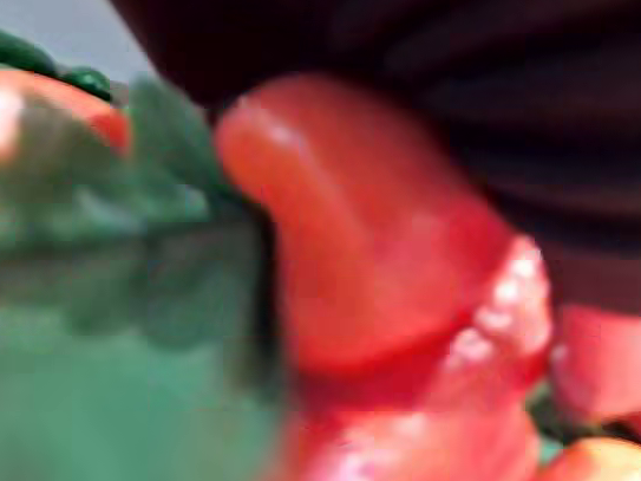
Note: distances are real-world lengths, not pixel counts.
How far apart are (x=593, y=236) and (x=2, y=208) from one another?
0.370 ft

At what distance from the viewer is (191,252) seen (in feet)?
0.244

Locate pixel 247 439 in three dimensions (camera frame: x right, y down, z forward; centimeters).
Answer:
(-1.4, 3.7, 6.5)

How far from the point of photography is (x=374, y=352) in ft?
0.201

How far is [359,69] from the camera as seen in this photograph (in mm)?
64

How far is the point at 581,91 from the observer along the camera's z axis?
47 millimetres

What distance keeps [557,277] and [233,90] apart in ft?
0.228

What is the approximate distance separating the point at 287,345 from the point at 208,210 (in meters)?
0.033

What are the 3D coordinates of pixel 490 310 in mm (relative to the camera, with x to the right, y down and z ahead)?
(30, 12, 64)

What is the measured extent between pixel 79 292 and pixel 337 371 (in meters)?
0.057

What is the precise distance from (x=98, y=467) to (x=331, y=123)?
0.239ft

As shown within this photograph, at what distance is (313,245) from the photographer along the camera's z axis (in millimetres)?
62

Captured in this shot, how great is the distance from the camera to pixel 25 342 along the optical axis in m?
0.069

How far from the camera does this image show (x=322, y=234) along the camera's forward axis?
61mm

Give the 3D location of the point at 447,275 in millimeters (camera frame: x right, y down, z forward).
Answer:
(22, 6, 61)

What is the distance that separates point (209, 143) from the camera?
0.073 m

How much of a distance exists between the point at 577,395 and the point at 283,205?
64 millimetres

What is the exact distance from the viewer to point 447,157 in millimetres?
65
